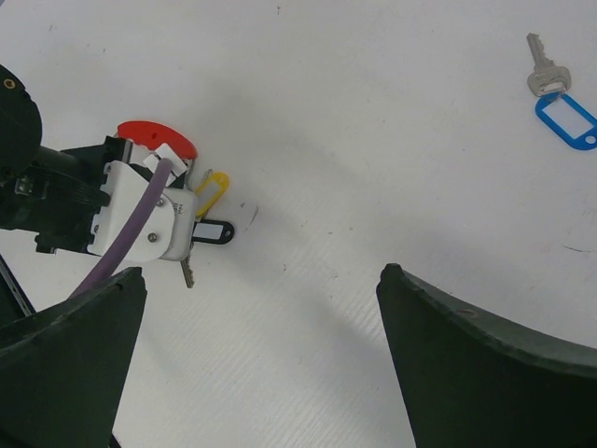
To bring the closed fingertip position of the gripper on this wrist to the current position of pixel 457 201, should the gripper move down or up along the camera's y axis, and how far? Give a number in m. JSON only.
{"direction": "up", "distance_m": 0.036}

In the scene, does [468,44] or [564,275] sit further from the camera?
[468,44]

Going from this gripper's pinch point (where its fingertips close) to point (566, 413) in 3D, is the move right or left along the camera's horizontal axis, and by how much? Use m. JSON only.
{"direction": "right", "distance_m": 0.052}

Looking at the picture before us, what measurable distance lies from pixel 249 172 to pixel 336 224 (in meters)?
0.10

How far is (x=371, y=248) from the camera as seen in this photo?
0.31 metres

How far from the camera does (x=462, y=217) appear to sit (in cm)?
29.9

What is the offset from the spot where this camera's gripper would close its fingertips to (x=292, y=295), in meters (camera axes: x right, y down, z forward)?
(0.009, 0.038, 0.176)

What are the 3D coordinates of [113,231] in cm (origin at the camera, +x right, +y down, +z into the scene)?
(-11.8, 0.5, 24.7)

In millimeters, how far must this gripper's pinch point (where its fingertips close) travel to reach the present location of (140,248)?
100

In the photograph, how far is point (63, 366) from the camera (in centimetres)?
8.5

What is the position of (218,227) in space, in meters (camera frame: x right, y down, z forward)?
(-0.072, 0.003, 0.357)

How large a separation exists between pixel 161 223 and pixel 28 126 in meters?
0.08

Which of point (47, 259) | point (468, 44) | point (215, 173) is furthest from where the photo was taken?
point (47, 259)

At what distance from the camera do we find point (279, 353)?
31.5 centimetres

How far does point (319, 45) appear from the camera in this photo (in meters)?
0.38

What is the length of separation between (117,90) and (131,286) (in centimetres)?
40.9

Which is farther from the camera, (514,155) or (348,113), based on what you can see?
(348,113)

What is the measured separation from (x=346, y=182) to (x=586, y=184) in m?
0.16

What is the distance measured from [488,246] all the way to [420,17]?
0.668ft

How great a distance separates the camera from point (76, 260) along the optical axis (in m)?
0.41

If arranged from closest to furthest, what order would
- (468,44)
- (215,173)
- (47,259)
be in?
(468,44) → (215,173) → (47,259)

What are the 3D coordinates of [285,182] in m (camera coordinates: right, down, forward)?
(-0.012, -0.036, 0.353)

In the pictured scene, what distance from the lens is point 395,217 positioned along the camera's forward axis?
31.4 centimetres

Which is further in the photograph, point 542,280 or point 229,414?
point 229,414

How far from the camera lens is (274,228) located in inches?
13.56

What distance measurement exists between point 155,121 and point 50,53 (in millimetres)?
246

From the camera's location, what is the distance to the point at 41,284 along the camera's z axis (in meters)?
0.42
